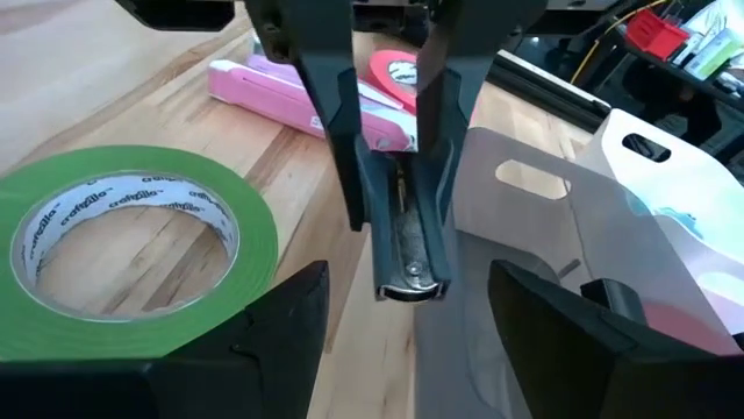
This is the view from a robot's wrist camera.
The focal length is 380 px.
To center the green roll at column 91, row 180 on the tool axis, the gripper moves 149 millimetres to the left and 6 millimetres up.
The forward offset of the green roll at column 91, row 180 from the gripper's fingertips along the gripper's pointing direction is 76 millimetres.
